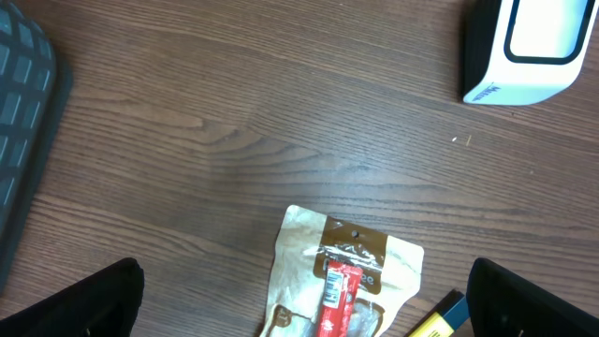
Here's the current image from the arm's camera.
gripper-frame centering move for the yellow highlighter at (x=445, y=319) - right by 15 cm, down by 21 cm
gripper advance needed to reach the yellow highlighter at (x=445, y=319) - 14 cm
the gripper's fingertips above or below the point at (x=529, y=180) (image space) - below
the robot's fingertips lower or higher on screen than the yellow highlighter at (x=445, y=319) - higher
